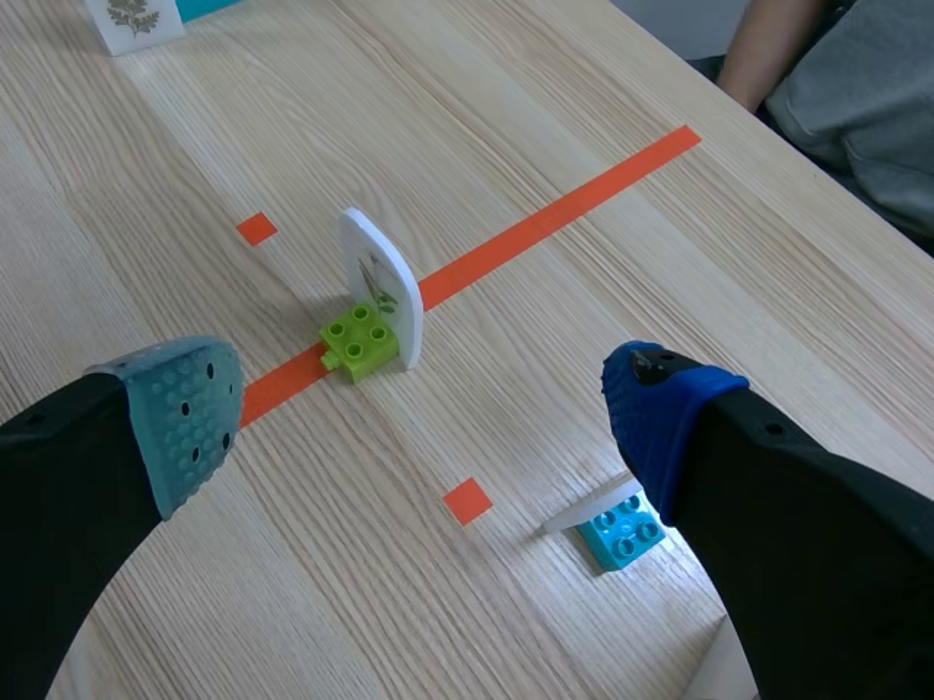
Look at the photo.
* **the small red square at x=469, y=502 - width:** 2 centimeters
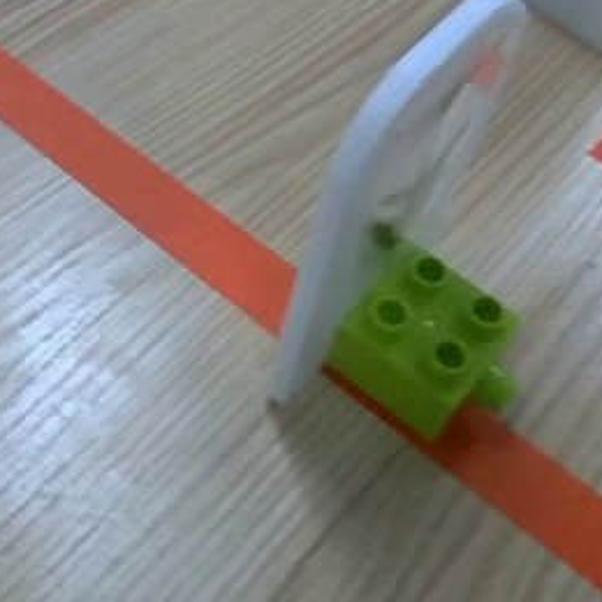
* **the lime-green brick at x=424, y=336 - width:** 4 centimeters
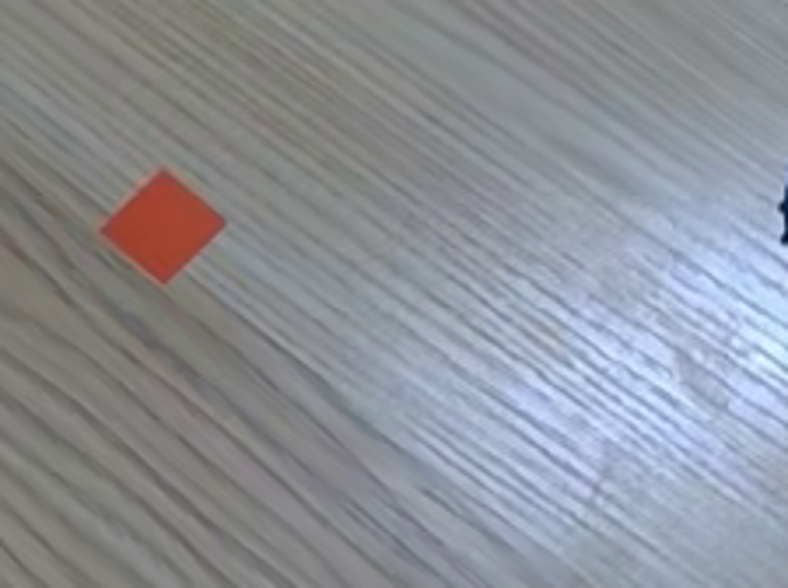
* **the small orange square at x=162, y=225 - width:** 2 centimeters
